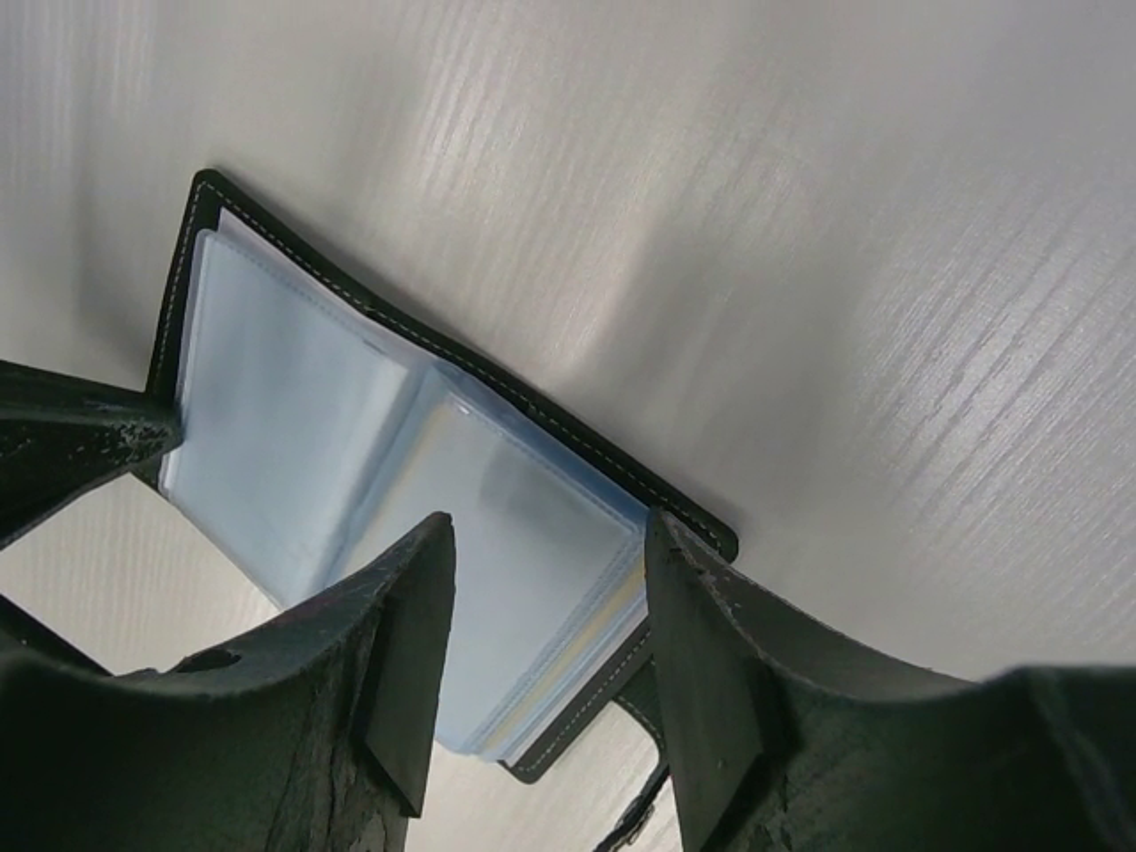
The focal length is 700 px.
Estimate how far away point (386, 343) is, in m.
0.163
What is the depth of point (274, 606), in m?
0.220
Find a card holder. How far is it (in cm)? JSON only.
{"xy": [341, 421], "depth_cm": 17.5}
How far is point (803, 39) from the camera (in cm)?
12.0
